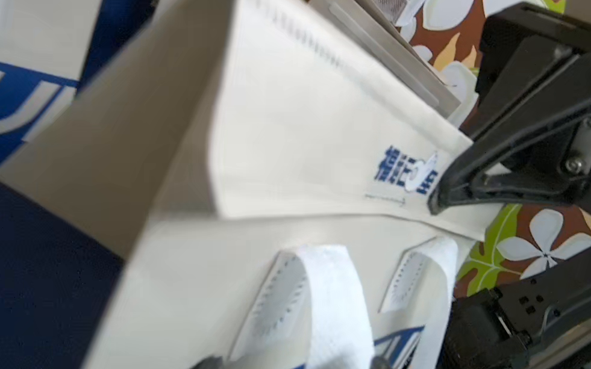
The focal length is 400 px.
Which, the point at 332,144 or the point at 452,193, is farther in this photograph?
the point at 452,193

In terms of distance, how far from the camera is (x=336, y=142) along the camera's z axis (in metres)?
0.088

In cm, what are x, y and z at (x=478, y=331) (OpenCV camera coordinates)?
(19.1, 14.2, 43.4)

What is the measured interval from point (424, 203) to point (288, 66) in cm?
10.5

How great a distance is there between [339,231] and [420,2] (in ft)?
1.953

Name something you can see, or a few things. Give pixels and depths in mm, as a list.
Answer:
- white handle [336, 359]: 99 mm

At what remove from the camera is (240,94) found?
0.061m

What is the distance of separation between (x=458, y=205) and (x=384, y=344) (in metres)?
0.067

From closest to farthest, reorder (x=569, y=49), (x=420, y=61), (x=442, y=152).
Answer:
(x=442, y=152) < (x=569, y=49) < (x=420, y=61)

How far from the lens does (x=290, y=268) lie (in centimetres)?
10.1

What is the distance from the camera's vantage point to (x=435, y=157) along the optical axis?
140 millimetres

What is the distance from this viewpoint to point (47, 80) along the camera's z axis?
16.4cm

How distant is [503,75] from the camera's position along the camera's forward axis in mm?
171

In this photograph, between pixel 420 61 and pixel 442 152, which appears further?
pixel 420 61

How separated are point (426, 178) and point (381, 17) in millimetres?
348

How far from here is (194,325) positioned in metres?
0.086

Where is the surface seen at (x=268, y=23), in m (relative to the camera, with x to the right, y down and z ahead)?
(-0.004, -0.023, 0.059)

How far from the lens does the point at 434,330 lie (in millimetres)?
207
